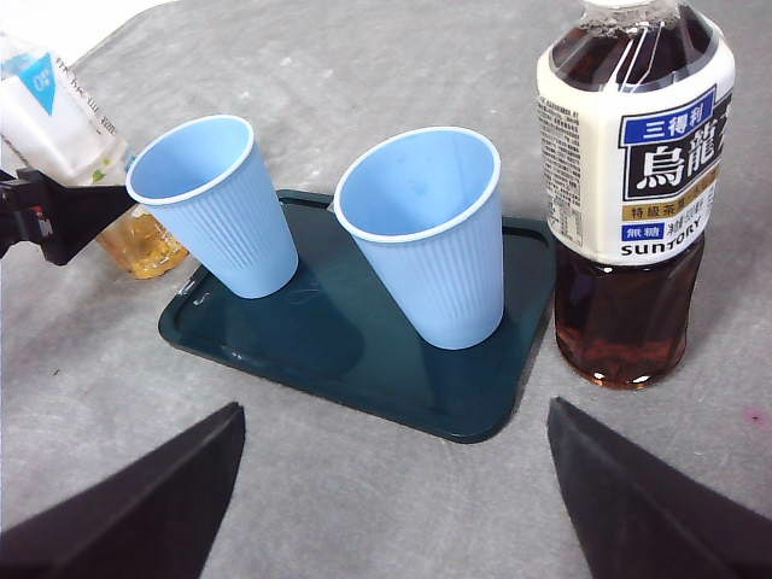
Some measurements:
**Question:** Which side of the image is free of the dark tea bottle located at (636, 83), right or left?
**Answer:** left

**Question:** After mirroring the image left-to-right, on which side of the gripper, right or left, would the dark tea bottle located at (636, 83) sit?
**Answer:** left

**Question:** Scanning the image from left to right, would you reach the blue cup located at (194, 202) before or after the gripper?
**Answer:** before

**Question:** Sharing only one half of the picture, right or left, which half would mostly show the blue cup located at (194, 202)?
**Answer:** left

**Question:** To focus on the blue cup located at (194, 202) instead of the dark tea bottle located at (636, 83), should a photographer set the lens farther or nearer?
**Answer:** farther

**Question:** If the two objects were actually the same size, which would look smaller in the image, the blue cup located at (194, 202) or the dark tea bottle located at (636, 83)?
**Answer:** the blue cup

